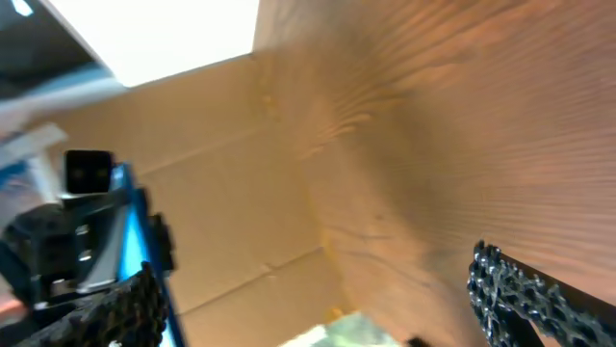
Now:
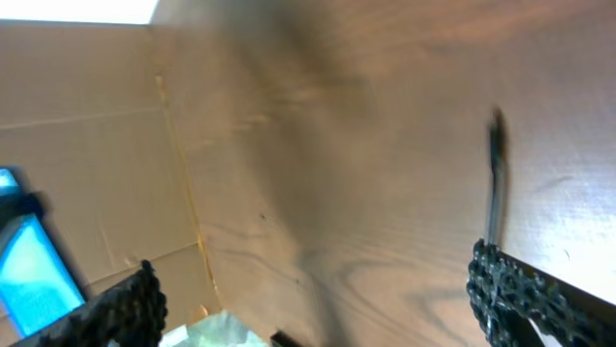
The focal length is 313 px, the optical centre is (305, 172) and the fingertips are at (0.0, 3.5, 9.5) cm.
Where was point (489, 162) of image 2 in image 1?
out of view
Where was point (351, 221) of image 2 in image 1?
[479, 217]
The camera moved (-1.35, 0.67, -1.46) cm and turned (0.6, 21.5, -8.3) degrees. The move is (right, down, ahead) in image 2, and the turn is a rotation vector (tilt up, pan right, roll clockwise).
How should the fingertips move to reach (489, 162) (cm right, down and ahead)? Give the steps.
Same point in image 1: out of view, so can't triangulate
Estimated depth ≈ 21.8 cm
Right of the camera ≈ 13.0 cm
Down from the camera ≈ -0.7 cm
Offset = (right, down, depth) - fingertips = (13.0, -0.7, 21.8) - (0.0, 3.5, 9.5) = (13.0, -4.2, 12.3) cm
Between the fingers? no
